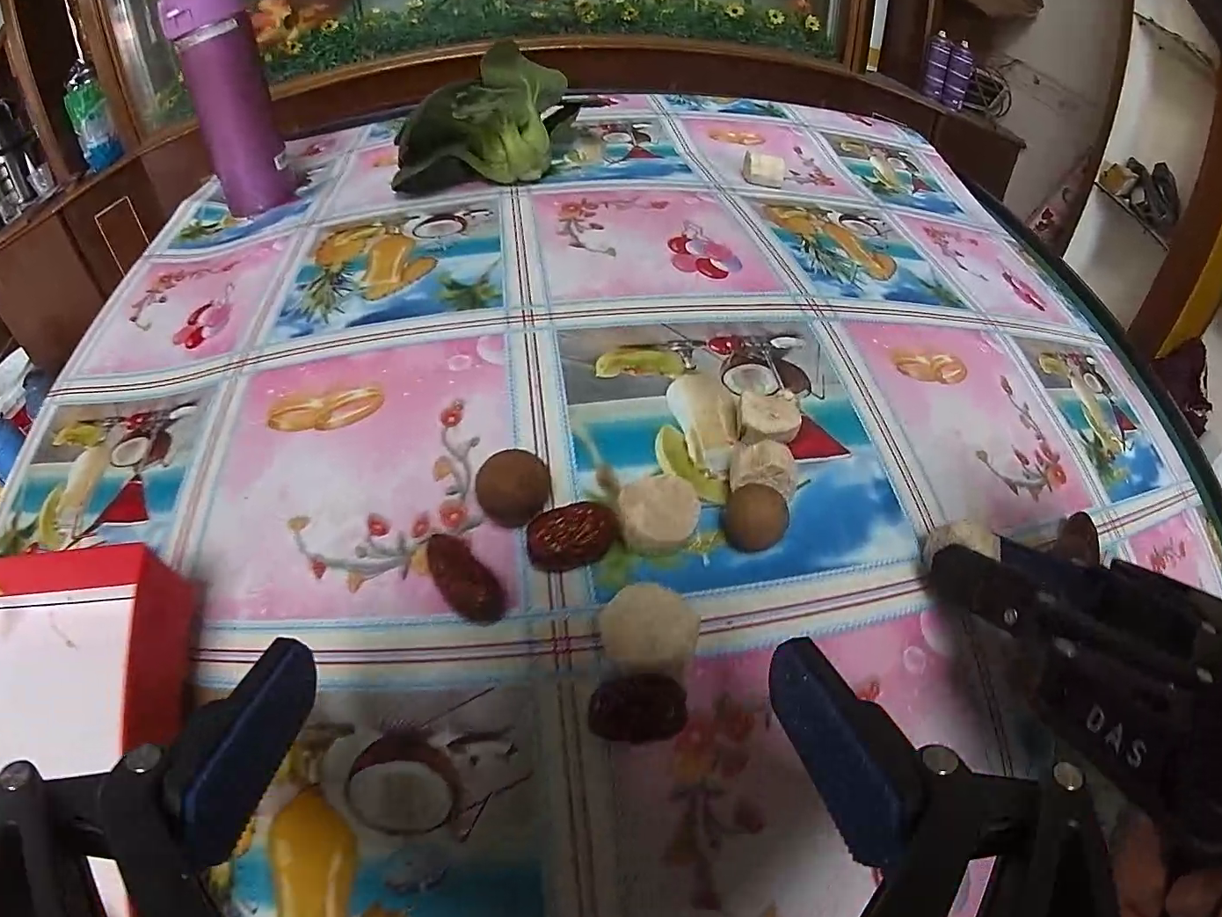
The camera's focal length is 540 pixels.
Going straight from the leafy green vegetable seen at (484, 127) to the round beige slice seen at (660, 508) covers 28 cm.
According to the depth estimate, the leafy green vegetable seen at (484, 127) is 29 cm from the camera.
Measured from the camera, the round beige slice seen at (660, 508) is 16 cm away.
